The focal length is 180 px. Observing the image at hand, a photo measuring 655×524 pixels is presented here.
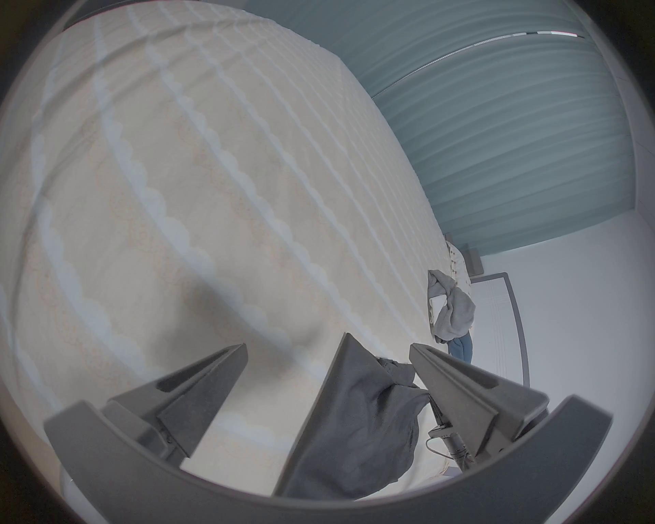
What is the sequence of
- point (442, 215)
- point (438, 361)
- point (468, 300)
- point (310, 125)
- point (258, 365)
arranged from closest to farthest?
point (438, 361)
point (258, 365)
point (310, 125)
point (468, 300)
point (442, 215)

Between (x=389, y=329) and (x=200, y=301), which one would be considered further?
(x=389, y=329)

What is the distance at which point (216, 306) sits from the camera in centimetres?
11.2

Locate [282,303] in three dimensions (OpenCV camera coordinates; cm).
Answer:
(-3.9, 3.6, 15.2)

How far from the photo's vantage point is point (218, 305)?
113mm

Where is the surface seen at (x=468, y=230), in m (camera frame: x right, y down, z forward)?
(1.333, -0.296, 1.364)

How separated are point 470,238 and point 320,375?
1.889 m

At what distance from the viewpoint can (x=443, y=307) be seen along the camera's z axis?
45.8cm

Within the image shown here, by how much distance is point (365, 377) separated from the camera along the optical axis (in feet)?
0.617

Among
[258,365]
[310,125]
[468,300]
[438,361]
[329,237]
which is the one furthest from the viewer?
[468,300]

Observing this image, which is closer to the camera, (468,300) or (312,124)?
(312,124)

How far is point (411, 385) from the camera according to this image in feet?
0.890

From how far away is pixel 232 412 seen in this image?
9.5 cm

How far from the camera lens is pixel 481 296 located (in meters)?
1.125

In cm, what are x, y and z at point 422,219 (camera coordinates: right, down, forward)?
(41.7, -18.8, 69.9)

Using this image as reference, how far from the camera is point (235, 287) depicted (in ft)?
0.410

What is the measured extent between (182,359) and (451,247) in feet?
5.110

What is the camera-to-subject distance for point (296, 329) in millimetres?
155

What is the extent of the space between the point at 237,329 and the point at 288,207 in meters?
0.126

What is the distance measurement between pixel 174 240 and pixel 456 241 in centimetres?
196.7

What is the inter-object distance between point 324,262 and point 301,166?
0.411 ft

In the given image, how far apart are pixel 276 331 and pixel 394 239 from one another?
31.7 cm
